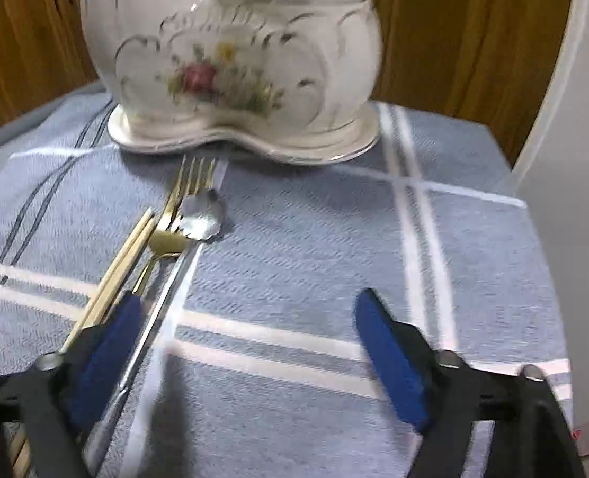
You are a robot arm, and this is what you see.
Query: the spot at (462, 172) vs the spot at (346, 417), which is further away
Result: The spot at (462, 172).
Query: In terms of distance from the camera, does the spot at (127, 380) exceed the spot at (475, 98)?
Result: No.
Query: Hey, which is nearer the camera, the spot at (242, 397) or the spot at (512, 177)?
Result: The spot at (242, 397).
